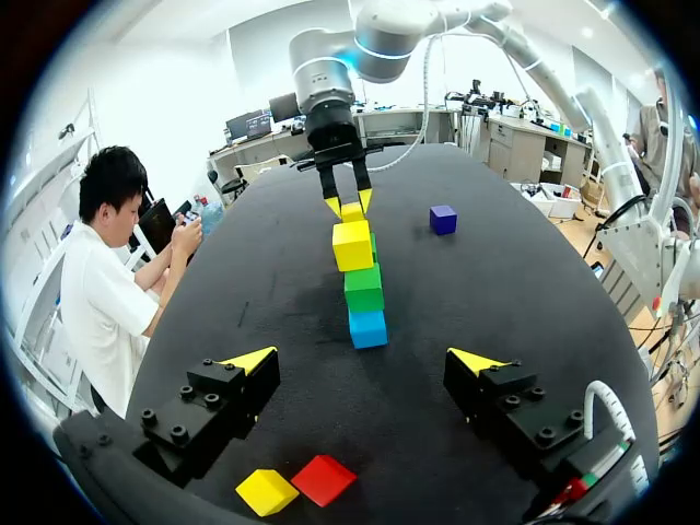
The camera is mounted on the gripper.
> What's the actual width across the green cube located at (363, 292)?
3.0 cm
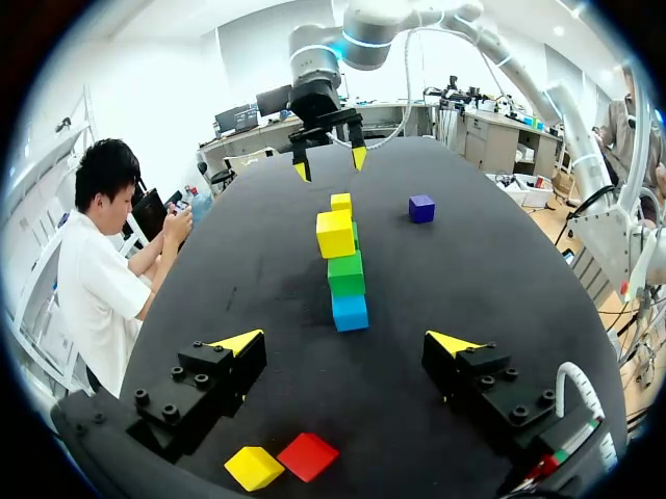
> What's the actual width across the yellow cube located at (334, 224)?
3.0 cm
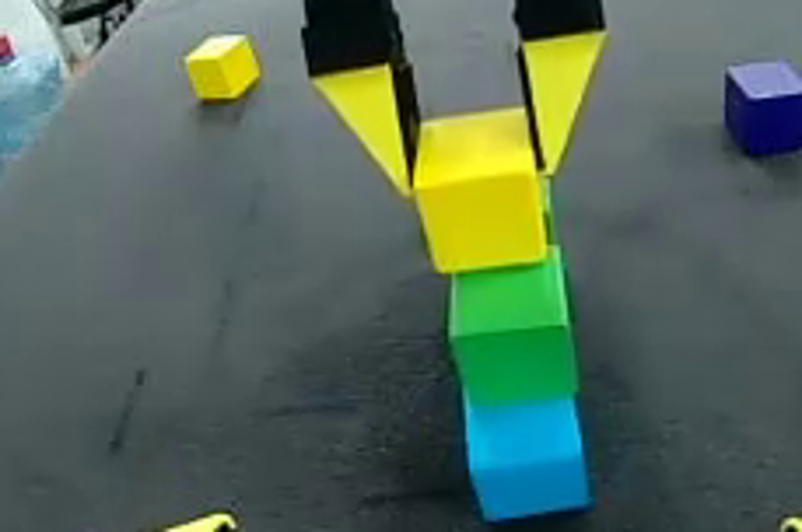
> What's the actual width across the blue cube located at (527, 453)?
3.0 cm
